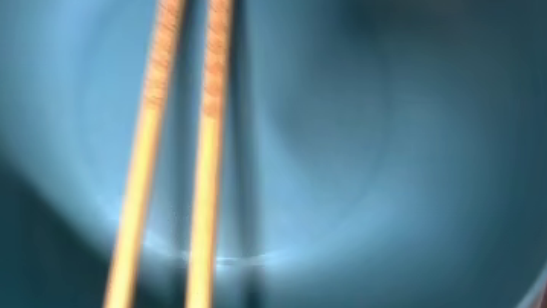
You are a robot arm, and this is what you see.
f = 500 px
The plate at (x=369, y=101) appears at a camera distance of 7.1 inches.
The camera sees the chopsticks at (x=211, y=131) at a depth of 6.2 inches.
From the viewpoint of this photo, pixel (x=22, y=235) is 6.7 inches away.
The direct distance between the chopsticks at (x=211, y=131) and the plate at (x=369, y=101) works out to 2.3 inches.
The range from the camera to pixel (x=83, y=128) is 7.2 inches.
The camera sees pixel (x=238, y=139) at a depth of 7.2 inches.
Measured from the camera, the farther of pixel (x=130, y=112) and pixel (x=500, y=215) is pixel (x=130, y=112).
